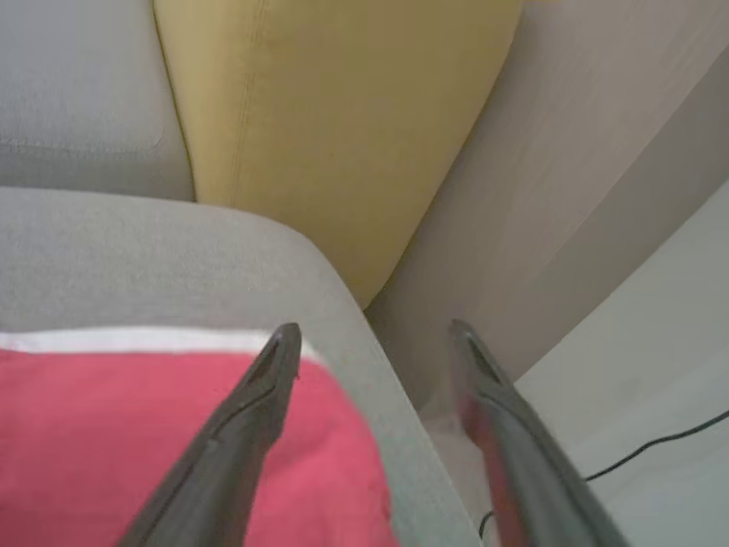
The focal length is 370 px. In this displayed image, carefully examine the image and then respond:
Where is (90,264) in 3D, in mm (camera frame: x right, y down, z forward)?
(-178, -6, 243)

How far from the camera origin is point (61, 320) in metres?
0.202

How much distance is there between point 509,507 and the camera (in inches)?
2.46

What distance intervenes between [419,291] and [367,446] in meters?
0.400

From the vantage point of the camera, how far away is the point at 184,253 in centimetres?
28.8

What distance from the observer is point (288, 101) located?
0.371 m

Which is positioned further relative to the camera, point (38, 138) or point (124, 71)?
point (124, 71)

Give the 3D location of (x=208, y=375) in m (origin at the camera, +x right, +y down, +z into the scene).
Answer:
(-0.089, 0.058, 0.210)

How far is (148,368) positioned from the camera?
0.656ft

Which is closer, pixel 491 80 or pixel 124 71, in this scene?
pixel 491 80

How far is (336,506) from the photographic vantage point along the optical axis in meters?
0.178

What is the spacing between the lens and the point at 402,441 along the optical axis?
0.229 m

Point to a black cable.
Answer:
[718,418]

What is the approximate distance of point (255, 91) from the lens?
372 mm

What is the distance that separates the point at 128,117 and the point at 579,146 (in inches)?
20.34

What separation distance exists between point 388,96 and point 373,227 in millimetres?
162

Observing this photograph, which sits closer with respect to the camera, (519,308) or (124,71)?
(519,308)

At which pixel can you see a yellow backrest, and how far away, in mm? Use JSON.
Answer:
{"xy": [338, 115], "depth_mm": 391}

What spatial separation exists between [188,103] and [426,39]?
1.091ft
